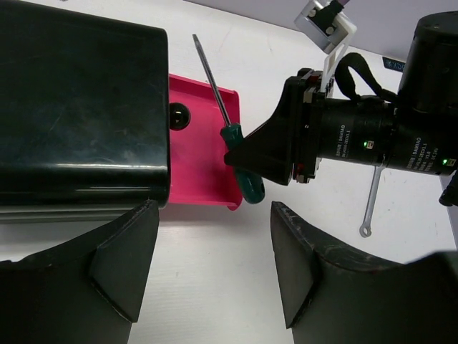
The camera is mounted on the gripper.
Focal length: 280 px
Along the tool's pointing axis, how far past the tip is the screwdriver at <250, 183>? I'd say 11.5 cm.
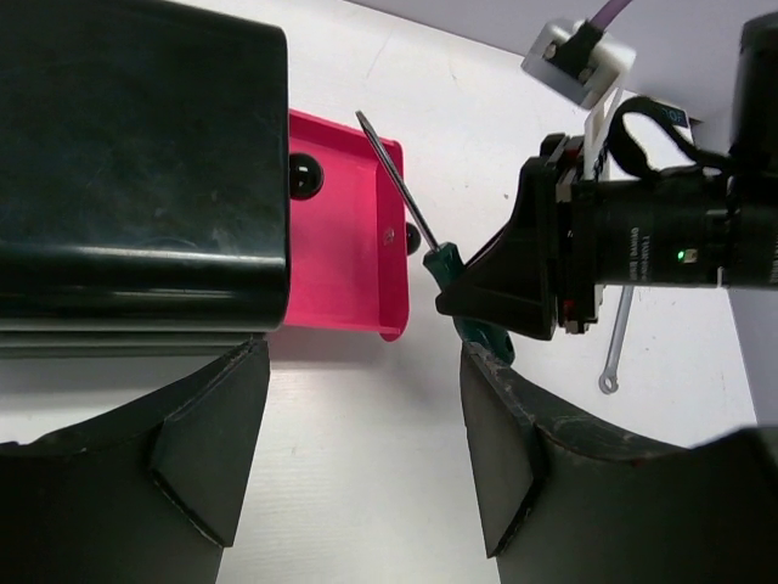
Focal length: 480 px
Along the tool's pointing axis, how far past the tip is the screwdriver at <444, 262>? I'd say 13.1 cm.
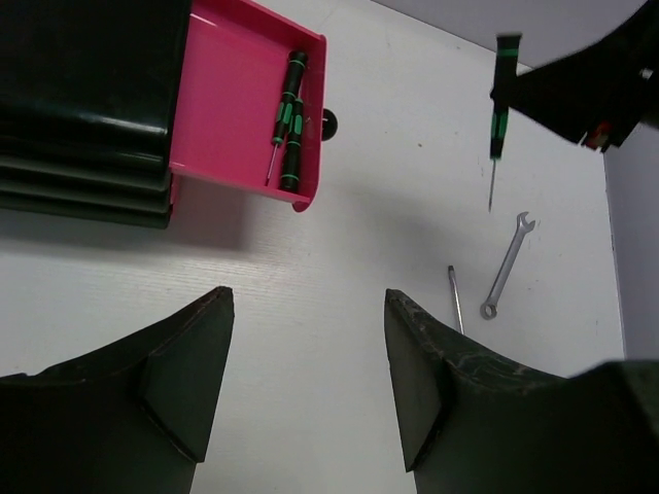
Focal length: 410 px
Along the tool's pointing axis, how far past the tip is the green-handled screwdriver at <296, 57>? I'd say 30.4 cm.
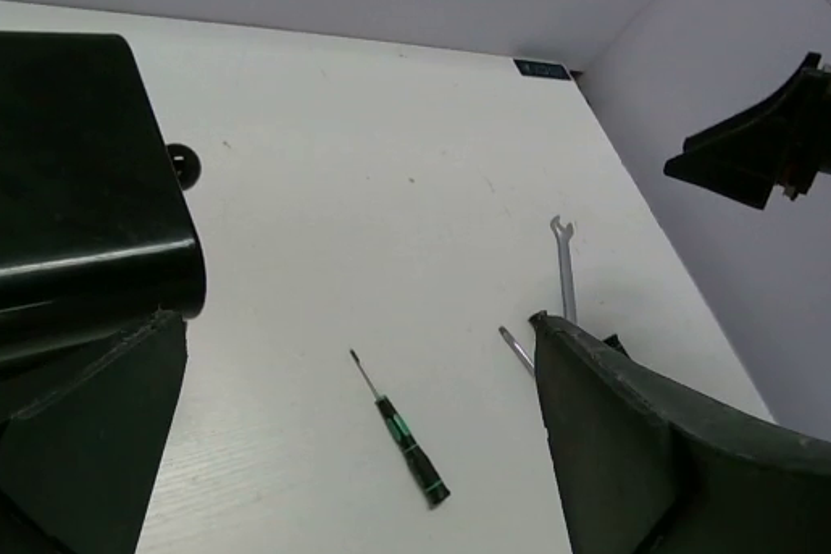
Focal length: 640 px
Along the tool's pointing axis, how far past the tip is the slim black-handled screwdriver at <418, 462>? I'd say 11.8 cm.
